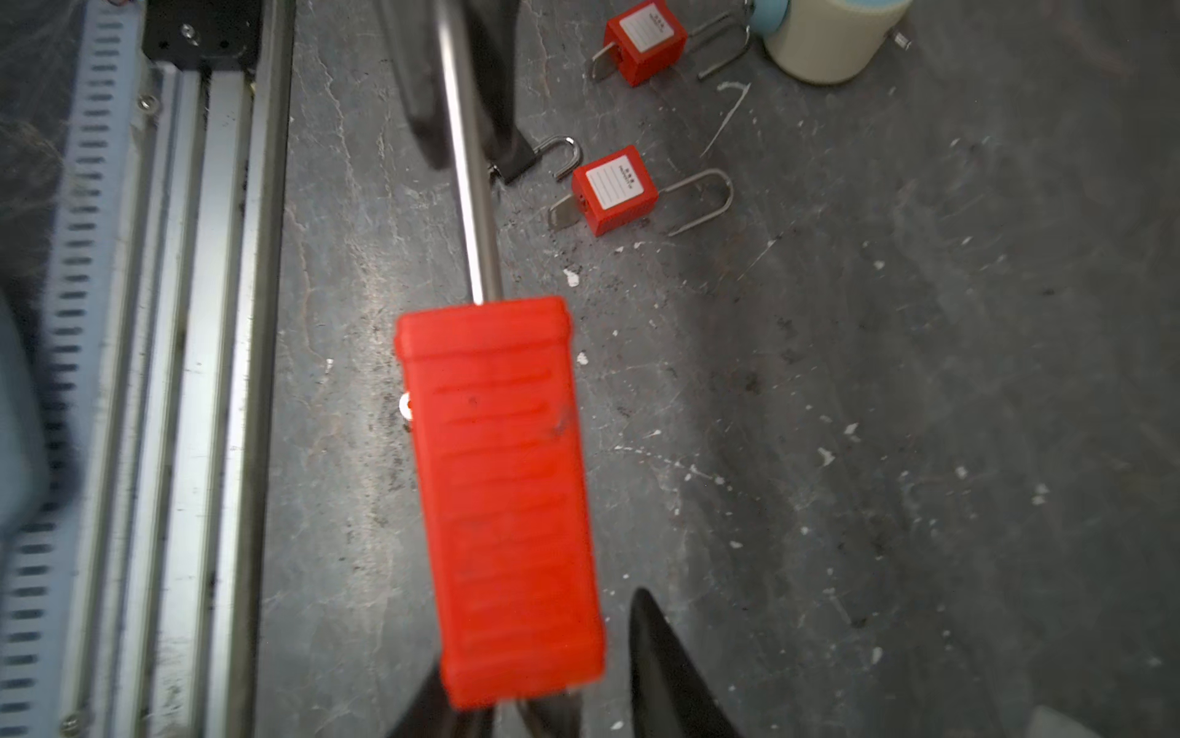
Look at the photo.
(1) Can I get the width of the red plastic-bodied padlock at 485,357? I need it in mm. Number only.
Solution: 19
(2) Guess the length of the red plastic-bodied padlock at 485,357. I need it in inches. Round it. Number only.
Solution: 2
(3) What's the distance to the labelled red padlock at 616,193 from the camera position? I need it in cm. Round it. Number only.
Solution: 27
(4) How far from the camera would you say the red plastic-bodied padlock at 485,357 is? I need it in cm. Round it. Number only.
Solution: 5
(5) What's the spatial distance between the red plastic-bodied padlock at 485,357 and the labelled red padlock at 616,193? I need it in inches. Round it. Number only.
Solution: 10
